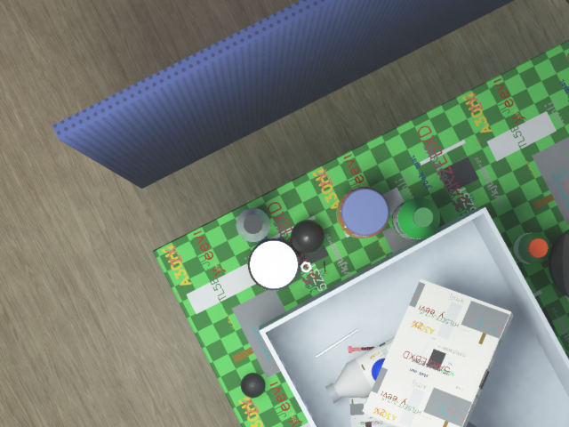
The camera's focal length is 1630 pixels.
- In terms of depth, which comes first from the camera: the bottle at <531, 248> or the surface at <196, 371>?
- The bottle at <531, 248>.
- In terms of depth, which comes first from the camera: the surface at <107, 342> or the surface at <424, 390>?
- The surface at <424, 390>.
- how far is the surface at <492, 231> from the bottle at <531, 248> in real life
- Around 0.3 ft.
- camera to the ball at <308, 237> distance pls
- Around 8.7 ft.
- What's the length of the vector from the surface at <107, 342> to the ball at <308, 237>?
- Around 3.5 ft.
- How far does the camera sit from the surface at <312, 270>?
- Around 8.9 ft.
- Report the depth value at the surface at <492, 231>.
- Around 8.3 ft.
